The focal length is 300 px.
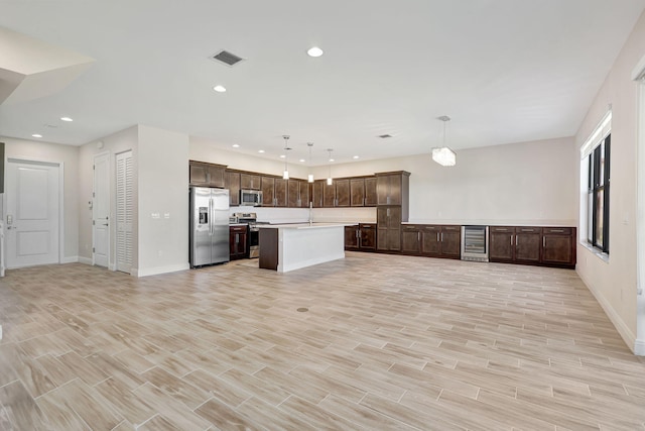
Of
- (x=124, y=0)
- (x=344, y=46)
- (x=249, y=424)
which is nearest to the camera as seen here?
(x=249, y=424)

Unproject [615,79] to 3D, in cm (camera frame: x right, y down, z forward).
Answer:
(327, -152, 338)

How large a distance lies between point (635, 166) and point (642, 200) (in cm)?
31

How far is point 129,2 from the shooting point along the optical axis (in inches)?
96.0

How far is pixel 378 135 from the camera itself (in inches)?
263

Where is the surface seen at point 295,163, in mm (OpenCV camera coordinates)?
(-905, -1776, 10273)

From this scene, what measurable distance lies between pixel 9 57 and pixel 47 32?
1.52 feet

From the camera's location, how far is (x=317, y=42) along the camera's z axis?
3.02m

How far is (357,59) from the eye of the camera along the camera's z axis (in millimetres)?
3342

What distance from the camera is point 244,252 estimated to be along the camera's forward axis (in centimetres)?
805

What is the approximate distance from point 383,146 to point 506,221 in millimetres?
3580

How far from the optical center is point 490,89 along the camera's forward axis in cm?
413

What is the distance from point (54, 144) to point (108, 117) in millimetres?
3221

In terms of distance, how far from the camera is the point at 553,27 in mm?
2771

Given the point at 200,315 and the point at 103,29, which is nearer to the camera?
the point at 103,29

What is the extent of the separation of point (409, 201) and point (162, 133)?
6.72 metres

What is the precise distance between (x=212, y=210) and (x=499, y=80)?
5927 mm

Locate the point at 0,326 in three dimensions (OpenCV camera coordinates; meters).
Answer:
(-3.22, 1.11, 3.04)

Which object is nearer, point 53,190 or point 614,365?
point 614,365

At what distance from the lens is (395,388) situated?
7.00 feet

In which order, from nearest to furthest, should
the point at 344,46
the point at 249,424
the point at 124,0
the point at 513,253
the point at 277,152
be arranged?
the point at 249,424
the point at 124,0
the point at 344,46
the point at 513,253
the point at 277,152

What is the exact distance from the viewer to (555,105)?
15.7ft

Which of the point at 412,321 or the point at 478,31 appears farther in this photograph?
the point at 412,321
